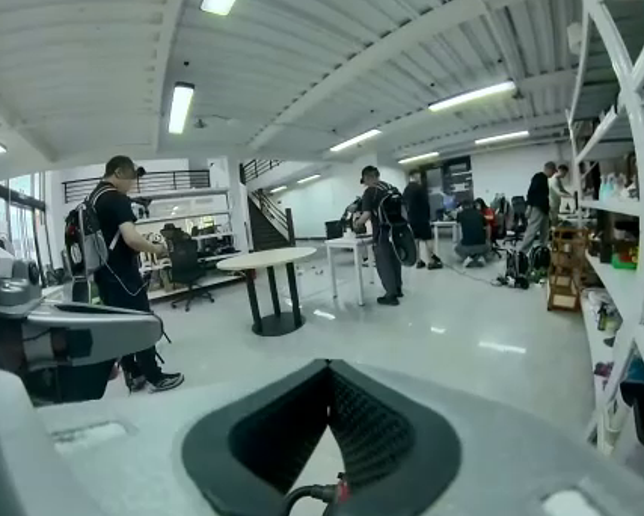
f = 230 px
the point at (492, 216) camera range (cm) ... 361
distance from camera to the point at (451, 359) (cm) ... 137
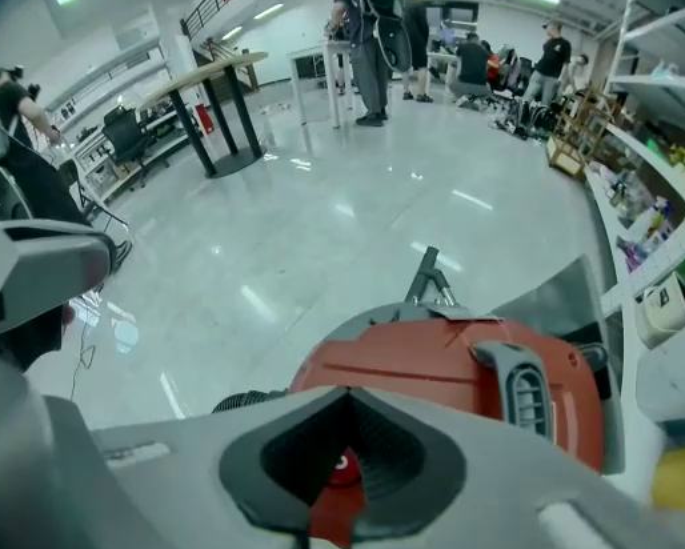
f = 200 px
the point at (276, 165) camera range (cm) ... 130
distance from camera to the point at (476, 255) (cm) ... 68
